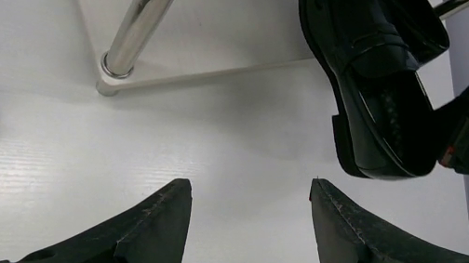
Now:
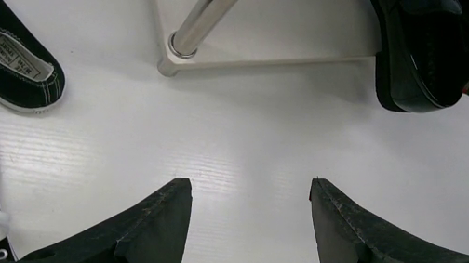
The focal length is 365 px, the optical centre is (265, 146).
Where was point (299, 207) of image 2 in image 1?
[256, 213]
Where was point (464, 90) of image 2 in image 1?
moved
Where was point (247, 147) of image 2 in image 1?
[198, 158]
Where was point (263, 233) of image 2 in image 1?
[222, 243]
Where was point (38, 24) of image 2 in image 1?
out of view
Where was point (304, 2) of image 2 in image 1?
[243, 8]
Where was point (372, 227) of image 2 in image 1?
on the gripper
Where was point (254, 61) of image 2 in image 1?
[195, 73]
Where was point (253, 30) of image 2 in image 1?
[192, 41]
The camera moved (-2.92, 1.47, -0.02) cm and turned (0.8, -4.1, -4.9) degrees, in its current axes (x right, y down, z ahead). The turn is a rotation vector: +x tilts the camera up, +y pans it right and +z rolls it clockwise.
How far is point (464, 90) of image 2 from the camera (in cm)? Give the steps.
In image 1: it moved, so can't triangulate
Estimated depth ≈ 38.3 cm
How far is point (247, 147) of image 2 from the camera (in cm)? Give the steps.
In image 1: (198, 158)
Lens distortion: small
Corrected for the turn = (198, 158) rotated by (-0.8, 4.1, 4.9) degrees = (224, 158)
Shift in x = 224 − 247 = -23 px
Pixels from centre = 224 − 265 = -41 px
Depth = (focal length × move right − pixels from centre × move ahead) / shift = (365 × (-2.92) − (-41) × (-0.02)) / (-23) = (-1065.8 − 0.82) / (-23) = -1066.62 / (-23) = 46.4 cm
